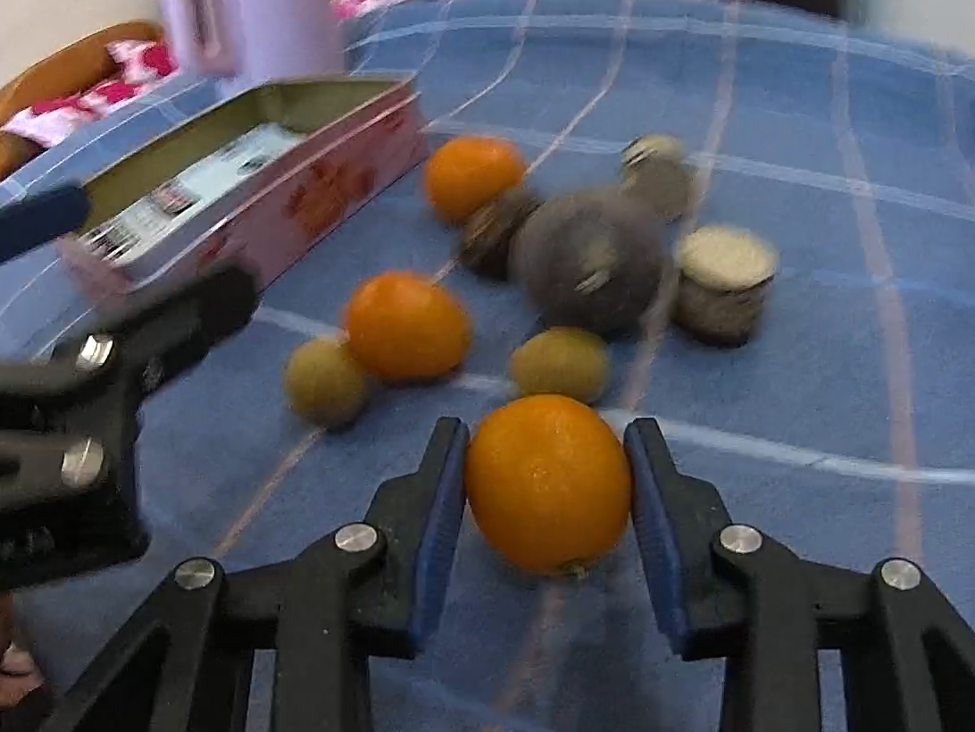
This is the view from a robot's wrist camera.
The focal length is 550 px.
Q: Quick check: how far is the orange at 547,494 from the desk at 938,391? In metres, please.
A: About 0.143 metres, straight-line.
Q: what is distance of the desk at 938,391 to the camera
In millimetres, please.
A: It's about 148 millimetres away.
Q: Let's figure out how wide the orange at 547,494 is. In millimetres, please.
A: About 31 millimetres, judging by the image.
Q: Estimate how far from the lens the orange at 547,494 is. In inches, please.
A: The depth is 3.7 inches.
